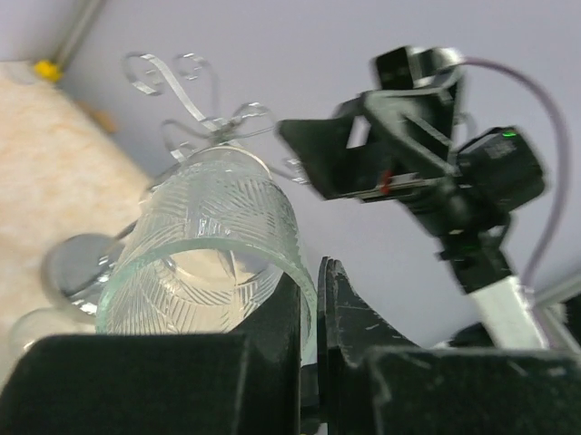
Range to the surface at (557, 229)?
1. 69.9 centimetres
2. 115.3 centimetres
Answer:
1. 69.9 centimetres
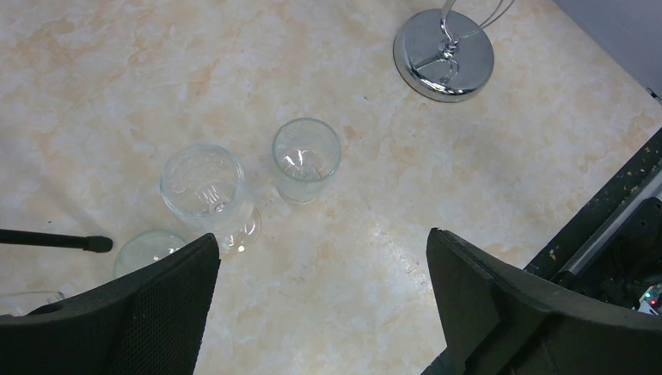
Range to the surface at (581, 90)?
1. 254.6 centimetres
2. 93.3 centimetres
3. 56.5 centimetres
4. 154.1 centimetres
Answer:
3. 56.5 centimetres
